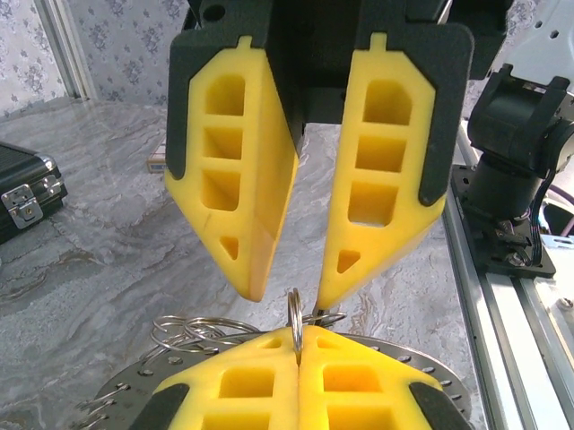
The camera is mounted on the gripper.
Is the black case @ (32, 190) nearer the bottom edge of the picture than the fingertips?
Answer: No
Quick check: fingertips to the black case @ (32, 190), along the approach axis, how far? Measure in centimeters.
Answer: 25.4 centimeters
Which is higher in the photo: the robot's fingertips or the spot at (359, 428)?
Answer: The robot's fingertips
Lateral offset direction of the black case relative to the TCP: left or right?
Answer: Left
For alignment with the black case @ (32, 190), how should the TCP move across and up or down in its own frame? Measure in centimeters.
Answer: Left: 26.4 centimeters, down: 5.6 centimeters
